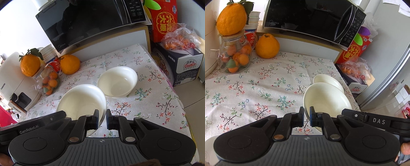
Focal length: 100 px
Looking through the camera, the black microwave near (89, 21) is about 334 mm away.
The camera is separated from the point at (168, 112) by 189 mm.
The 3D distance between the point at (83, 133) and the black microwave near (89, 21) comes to 419 mm.
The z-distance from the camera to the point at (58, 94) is 388 mm.
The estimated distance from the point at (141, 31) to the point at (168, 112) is 412 mm.
